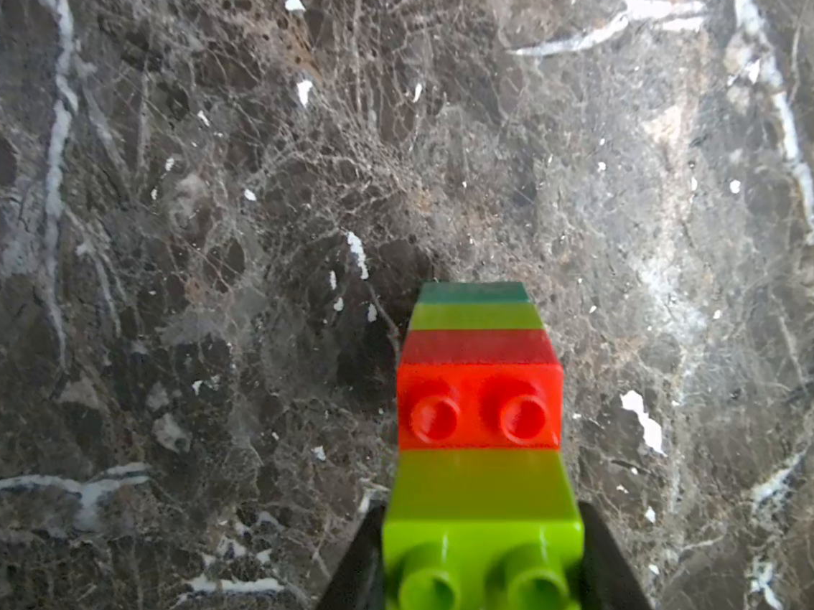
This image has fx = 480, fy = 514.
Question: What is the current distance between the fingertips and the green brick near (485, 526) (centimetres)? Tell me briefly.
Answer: Close to 2.3 cm.

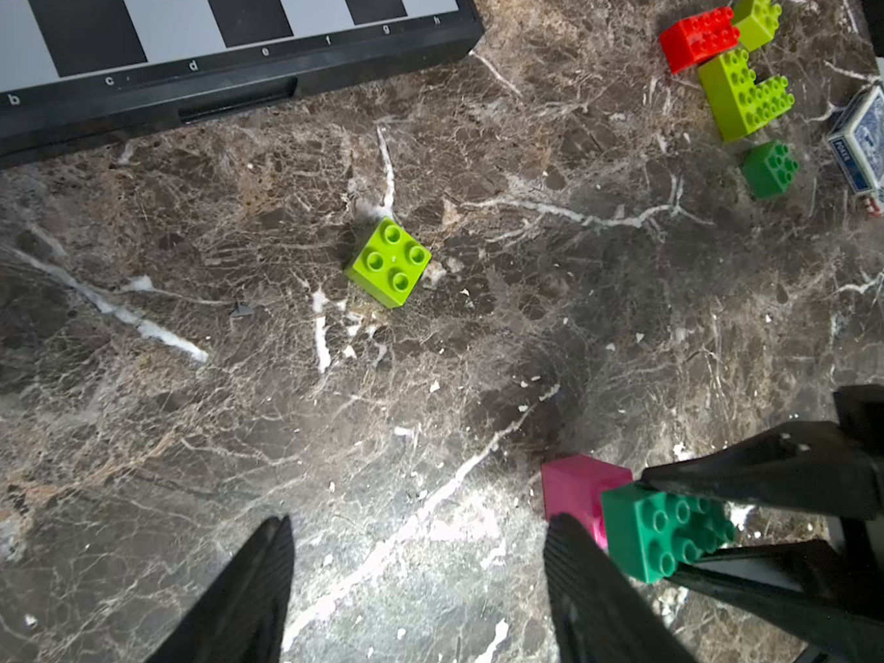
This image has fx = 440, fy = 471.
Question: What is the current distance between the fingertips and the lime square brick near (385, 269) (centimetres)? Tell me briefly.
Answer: Close to 13.7 cm.

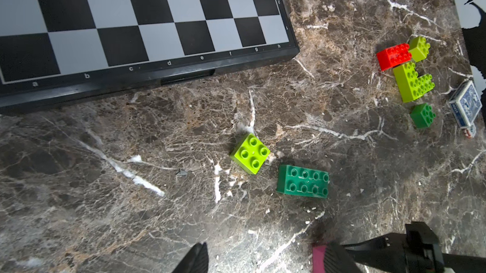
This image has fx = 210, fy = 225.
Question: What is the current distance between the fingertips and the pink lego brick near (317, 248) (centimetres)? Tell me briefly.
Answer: Close to 20.0 cm.

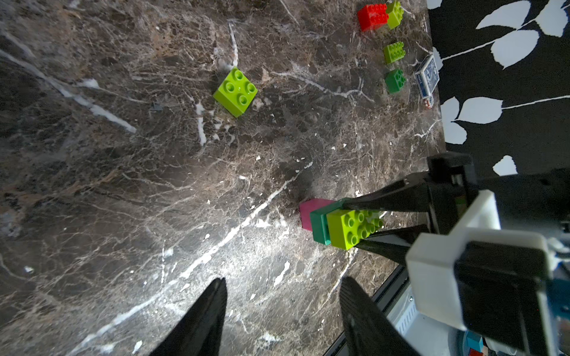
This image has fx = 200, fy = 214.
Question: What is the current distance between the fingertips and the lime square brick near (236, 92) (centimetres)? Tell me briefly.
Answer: Close to 16.7 cm.

